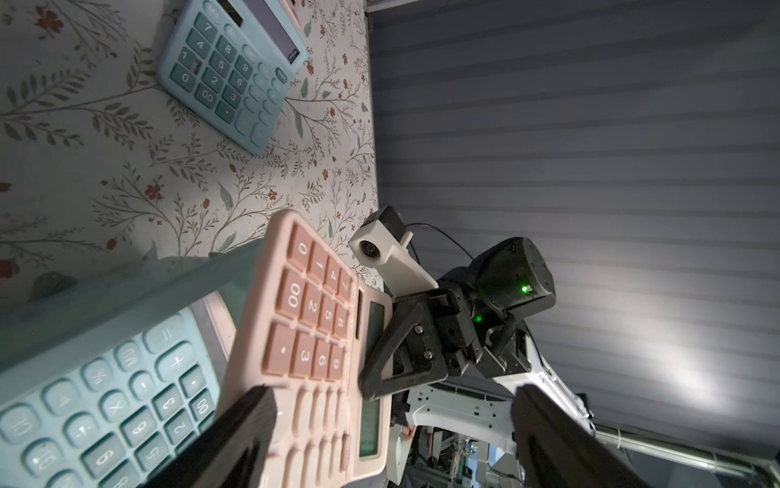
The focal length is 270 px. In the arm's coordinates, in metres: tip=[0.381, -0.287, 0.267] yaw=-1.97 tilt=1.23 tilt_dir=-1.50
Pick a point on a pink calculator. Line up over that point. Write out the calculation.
Pink calculator: pixel (315, 317)
Going straight down, the gripper lands at: (292, 376)
Error right in the picture: about 0.020 m
Error up in the picture: about 0.017 m
Picture right, in the arm's axes = (cos(yaw), sin(yaw)) = (cos(-1.97), sin(-1.97)) = (-0.389, -0.921)
Picture up, in the arm's axes = (-sin(yaw), cos(yaw)) = (0.921, -0.389)
Move = error right * picture right + error up * picture up = 0.020 * (-0.389, -0.921) + 0.017 * (0.921, -0.389) = (0.008, -0.025) m
Goal = tip + move = (0.381, -0.287) + (0.008, -0.025) = (0.389, -0.312) m
Length of the move = sqrt(0.008^2 + (-0.025)^2) = 0.026 m
Already lined up (within 0.02 m)? 0.026 >= 0.02, so no
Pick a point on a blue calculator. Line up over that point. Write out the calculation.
Blue calculator: pixel (234, 55)
Going straight down, the gripper lands at: (292, 376)
Error right in the picture: about 0.119 m (measured parallel to the ground, though from here the point appears left of the landing spot)
Error up in the picture: about 0.226 m
Picture right, in the arm's axes = (cos(yaw), sin(yaw)) = (cos(-1.97), sin(-1.97)) = (-0.389, -0.921)
Picture up, in the arm's axes = (-sin(yaw), cos(yaw)) = (0.921, -0.389)
Move = error right * picture right + error up * picture up = 0.119 * (-0.389, -0.921) + 0.226 * (0.921, -0.389) = (0.162, -0.198) m
Goal = tip + move = (0.381, -0.287) + (0.162, -0.198) = (0.543, -0.485) m
Length of the move = sqrt(0.162^2 + (-0.198)^2) = 0.256 m
Already lined up (within 0.02 m)? 0.256 >= 0.02, so no
